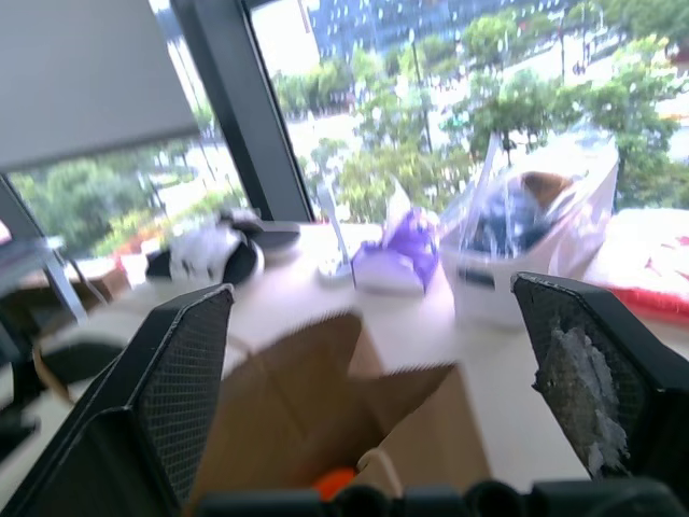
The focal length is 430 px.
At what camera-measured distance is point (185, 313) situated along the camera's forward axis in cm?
7.8

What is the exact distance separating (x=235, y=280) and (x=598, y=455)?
2.134 ft

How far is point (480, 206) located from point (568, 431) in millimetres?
390

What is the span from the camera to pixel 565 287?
8.1 centimetres

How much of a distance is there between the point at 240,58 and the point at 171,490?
126.5 centimetres

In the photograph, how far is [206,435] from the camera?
79 millimetres

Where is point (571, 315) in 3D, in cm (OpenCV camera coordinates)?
(4.3, 1.1, 7.8)

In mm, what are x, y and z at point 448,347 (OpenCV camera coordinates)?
(112, 91, 433)

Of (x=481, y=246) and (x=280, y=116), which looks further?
(x=280, y=116)

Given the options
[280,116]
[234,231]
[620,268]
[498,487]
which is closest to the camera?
[498,487]

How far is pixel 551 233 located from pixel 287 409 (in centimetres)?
32.7

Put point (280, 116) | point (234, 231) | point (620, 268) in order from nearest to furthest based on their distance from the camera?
1. point (620, 268)
2. point (234, 231)
3. point (280, 116)

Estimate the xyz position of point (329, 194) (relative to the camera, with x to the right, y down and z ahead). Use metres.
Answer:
(-0.013, -0.096, 0.641)

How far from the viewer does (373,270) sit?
0.573m

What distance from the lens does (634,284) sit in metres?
0.393

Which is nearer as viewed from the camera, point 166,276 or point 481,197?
point 481,197

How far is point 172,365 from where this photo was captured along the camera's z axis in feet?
0.232

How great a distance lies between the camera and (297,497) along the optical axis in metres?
0.054

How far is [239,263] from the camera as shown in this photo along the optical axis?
69.6cm

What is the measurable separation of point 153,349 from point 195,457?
2.1 cm

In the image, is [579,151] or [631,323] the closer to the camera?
[631,323]

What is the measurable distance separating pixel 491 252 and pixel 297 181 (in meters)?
1.075

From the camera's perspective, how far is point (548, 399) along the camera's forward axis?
0.085m
